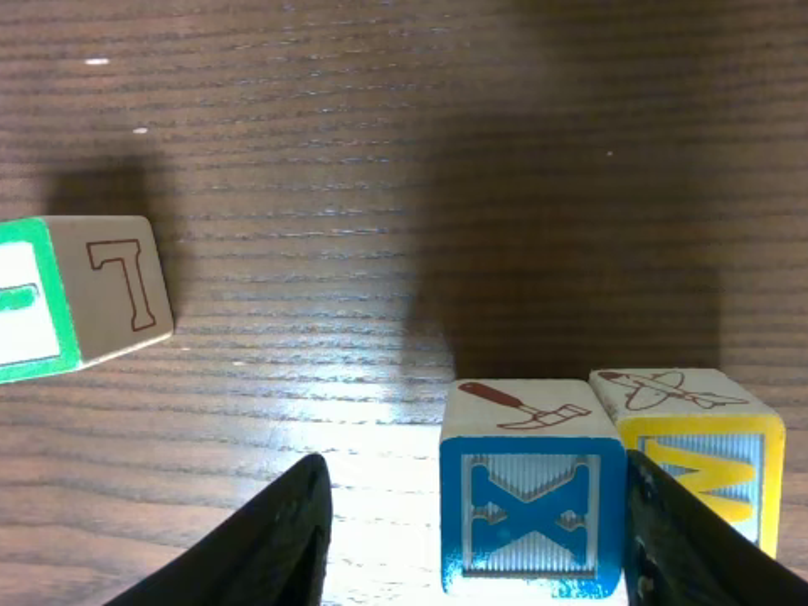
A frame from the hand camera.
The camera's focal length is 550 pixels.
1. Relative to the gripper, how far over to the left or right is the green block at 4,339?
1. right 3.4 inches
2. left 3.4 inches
2
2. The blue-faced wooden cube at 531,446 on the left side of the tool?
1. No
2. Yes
1
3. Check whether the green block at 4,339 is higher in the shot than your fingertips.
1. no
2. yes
2
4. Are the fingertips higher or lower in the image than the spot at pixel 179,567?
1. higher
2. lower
1
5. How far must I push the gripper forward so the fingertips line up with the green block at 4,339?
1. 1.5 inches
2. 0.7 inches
2
